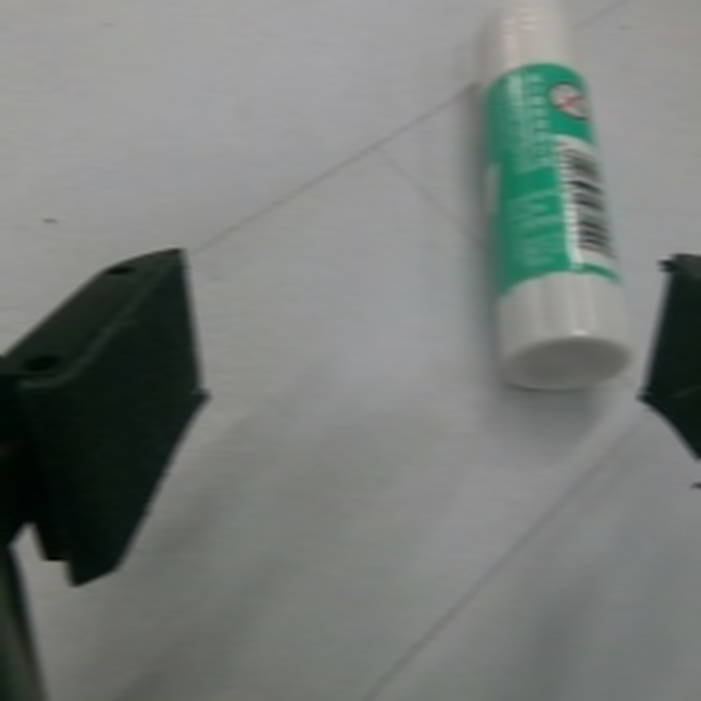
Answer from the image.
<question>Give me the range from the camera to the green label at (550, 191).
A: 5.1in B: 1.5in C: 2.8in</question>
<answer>A</answer>
